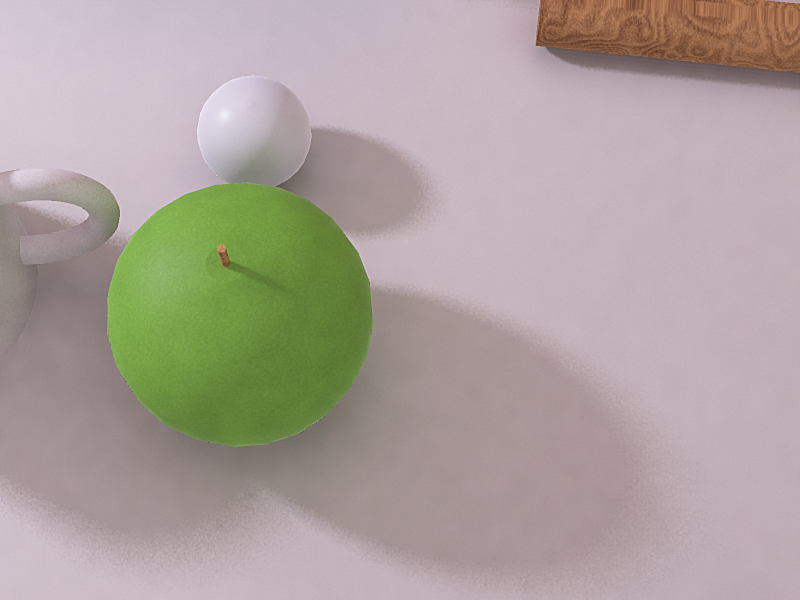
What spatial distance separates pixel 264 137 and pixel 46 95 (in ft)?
0.333

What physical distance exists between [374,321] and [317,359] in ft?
0.236

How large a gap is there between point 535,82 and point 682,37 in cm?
5.6

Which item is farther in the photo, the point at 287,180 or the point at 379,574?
the point at 287,180

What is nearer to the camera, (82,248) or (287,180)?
(82,248)

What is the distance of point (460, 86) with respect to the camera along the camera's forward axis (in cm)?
49.8

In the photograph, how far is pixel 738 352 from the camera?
0.456 meters

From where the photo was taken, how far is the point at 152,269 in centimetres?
39.1

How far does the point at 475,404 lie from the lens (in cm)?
44.9

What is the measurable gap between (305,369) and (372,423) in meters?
0.063

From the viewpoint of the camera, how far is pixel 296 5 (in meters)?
0.513

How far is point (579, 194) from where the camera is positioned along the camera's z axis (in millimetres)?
480

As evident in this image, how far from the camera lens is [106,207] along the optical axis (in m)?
0.425

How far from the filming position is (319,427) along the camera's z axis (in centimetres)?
44.6

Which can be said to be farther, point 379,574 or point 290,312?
point 379,574

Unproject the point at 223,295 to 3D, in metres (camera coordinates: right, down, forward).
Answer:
(-0.051, -0.001, 0.383)

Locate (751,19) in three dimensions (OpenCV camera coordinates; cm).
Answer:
(12.6, -10.1, 47.9)

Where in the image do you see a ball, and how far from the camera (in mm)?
[254,131], 448 mm
